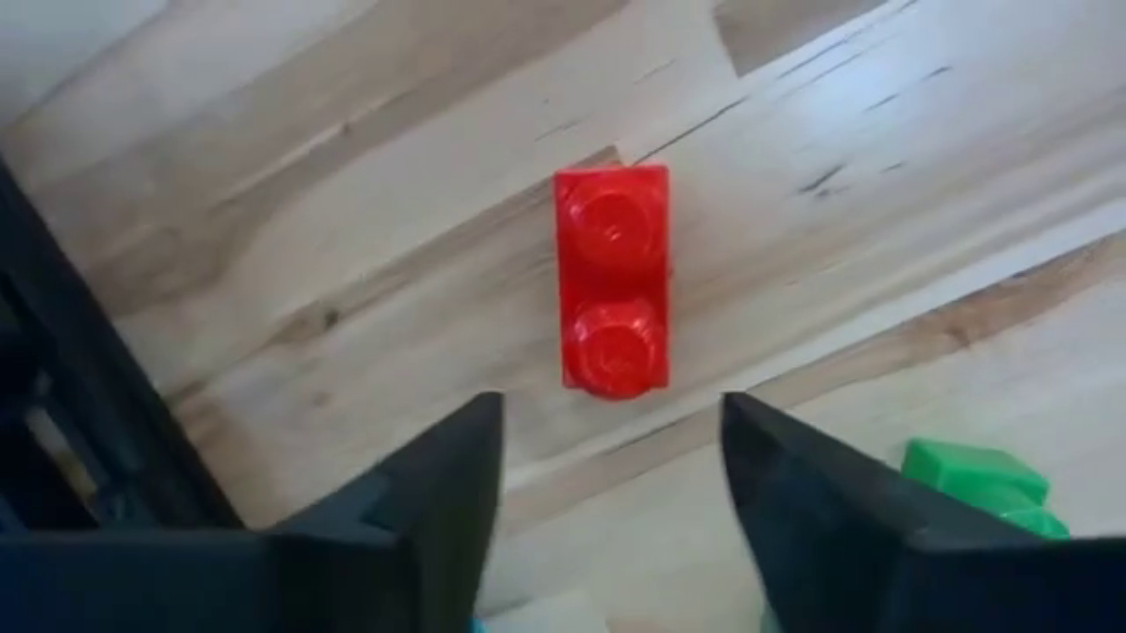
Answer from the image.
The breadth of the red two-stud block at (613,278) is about 0.03 m.
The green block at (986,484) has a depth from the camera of 0.16 m.
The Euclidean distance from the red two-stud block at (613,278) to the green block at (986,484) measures 0.13 m.
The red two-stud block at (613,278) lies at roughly 0.14 m from the camera.
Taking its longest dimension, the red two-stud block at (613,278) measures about 0.06 m.
